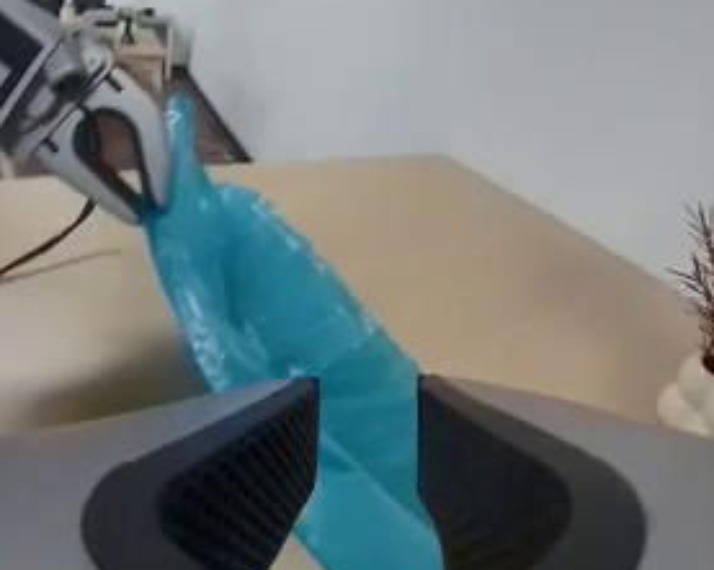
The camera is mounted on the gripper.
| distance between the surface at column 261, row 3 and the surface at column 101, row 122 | 208.3 cm |
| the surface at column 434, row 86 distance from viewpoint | 91.2 cm |
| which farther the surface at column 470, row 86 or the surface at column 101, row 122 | The surface at column 470, row 86 |
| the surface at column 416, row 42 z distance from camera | 92.3 cm |
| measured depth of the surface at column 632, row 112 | 54.1 cm |
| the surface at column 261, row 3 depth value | 173.7 cm |
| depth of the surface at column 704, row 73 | 41.9 cm |
